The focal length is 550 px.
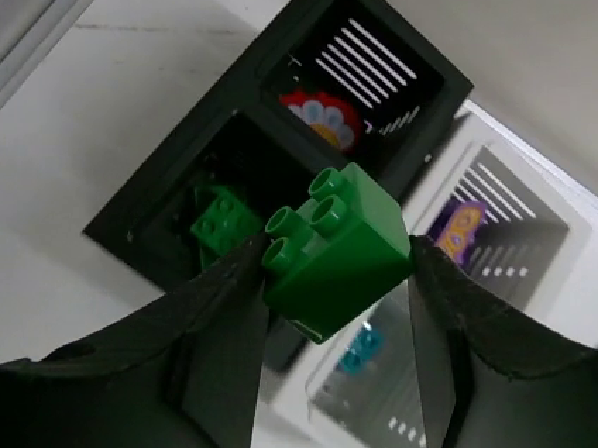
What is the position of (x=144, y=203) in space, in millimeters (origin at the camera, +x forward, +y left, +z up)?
(247, 66, 9)

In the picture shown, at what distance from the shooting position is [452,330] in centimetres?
8.2

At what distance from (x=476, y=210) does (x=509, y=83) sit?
15.5 centimetres

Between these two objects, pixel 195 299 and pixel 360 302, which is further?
pixel 360 302

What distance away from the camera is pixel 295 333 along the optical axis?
0.263 metres

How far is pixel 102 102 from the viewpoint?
0.370 metres

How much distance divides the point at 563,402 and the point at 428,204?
0.823 ft

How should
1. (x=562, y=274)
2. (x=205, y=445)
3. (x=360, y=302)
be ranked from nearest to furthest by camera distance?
(x=205, y=445), (x=360, y=302), (x=562, y=274)

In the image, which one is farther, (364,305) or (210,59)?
(210,59)

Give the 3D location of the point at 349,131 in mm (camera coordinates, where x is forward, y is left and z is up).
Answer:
(354, -33, 60)

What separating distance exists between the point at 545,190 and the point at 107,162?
0.273 m

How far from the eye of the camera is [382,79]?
1.092ft

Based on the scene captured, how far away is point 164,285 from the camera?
0.814ft

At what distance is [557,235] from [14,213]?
327mm

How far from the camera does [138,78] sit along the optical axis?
37.8 centimetres

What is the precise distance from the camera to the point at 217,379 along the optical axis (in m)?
0.090

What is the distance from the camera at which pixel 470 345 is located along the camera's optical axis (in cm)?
7.3

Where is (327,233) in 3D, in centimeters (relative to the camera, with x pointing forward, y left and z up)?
(12.8, -0.7, -0.2)

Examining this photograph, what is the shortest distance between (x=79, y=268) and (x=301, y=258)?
26.8 centimetres

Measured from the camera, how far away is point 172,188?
0.842 feet

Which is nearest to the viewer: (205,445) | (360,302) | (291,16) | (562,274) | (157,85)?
(205,445)

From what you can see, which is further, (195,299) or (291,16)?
(291,16)

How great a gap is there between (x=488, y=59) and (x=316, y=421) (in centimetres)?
30.7
